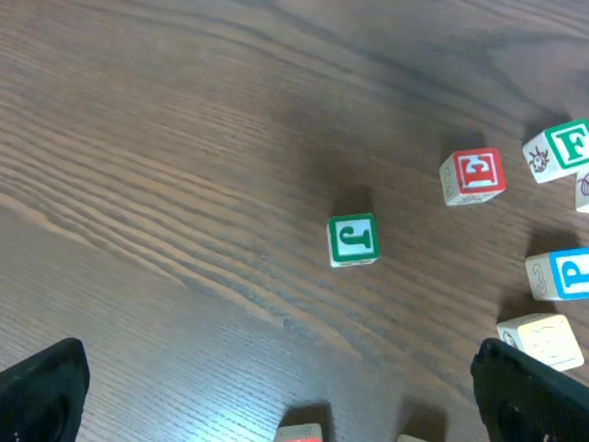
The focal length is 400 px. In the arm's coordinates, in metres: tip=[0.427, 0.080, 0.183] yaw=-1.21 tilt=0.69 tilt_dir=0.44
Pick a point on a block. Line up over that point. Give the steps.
Block: pixel (563, 147)
Going straight down, the gripper lands at: (293, 332)
Error right in the picture: about 0.179 m
Error up in the picture: about 0.120 m
Picture right, in the arm's axes = (cos(yaw), sin(yaw)) = (cos(-1.21), sin(-1.21)) = (0.353, -0.936)
Picture up, in the arm's axes = (-sin(yaw), cos(yaw)) = (0.936, 0.353)
Move = error right * picture right + error up * picture up = 0.179 * (0.353, -0.936) + 0.120 * (0.936, 0.353) = (0.176, -0.125) m
Target = tip + move = (0.427, 0.080) + (0.176, -0.125) = (0.603, -0.045) m
Length of the move = sqrt(0.176^2 + (-0.125)^2) = 0.216 m
Lined up before the move (within 0.02 m)? 0.216 >= 0.02, so no
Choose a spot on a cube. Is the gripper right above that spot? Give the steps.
Cube: pixel (566, 274)
Going straight down, the gripper lands at: (293, 332)
Error right in the picture: about 0.169 m
Error up in the picture: about 0.037 m
Picture right, in the arm's axes = (cos(yaw), sin(yaw)) = (cos(-1.21), sin(-1.21)) = (0.353, -0.936)
Picture up, in the arm's axes = (-sin(yaw), cos(yaw)) = (0.936, 0.353)
Move = error right * picture right + error up * picture up = 0.169 * (0.353, -0.936) + 0.037 * (0.936, 0.353) = (0.094, -0.145) m
Target = tip + move = (0.427, 0.080) + (0.094, -0.145) = (0.521, -0.065) m
Length of the move = sqrt(0.094^2 + (-0.145)^2) = 0.173 m
Lined up (within 0.02 m)? 0.173 >= 0.02, so no
